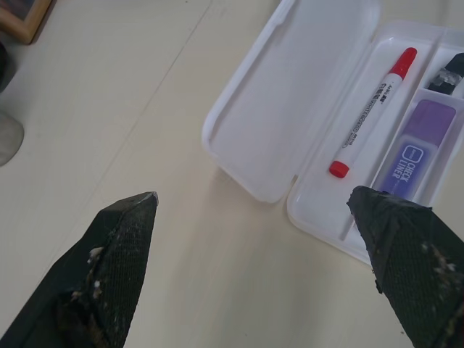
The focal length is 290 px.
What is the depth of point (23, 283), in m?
0.271
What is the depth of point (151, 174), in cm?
27.9
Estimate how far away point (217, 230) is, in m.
0.238
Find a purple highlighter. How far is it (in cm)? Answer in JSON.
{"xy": [415, 148], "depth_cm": 20.6}
